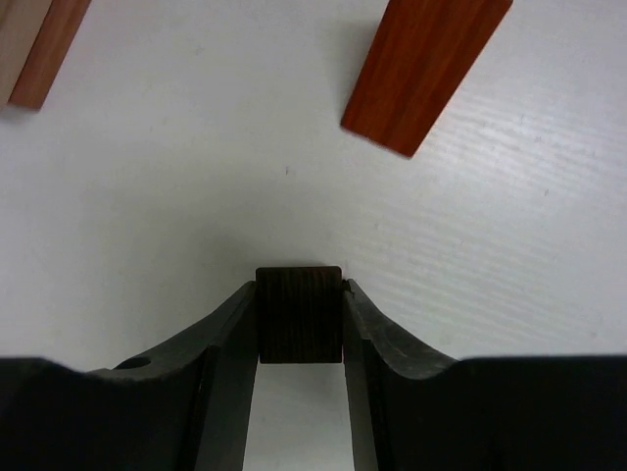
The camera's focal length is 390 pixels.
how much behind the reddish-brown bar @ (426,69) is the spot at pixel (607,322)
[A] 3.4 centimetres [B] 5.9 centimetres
[A]
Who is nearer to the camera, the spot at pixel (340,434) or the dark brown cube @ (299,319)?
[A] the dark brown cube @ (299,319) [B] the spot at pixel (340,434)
[A]
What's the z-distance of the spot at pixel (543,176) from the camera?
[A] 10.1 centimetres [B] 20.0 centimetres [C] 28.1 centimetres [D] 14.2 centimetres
[D]
